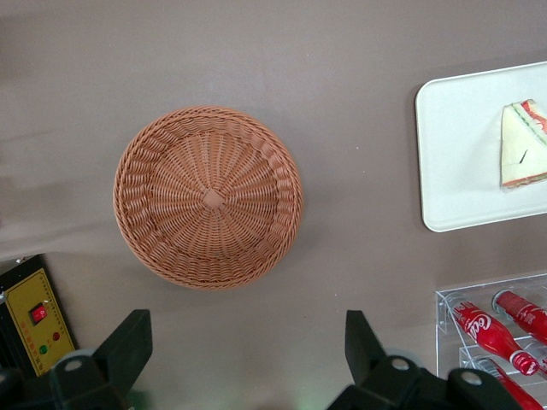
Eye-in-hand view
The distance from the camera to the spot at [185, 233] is 567 mm.
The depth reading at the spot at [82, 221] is 566 mm.
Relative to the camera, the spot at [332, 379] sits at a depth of 667 mm.
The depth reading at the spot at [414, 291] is 634 mm.
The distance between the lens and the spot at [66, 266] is 582 mm.
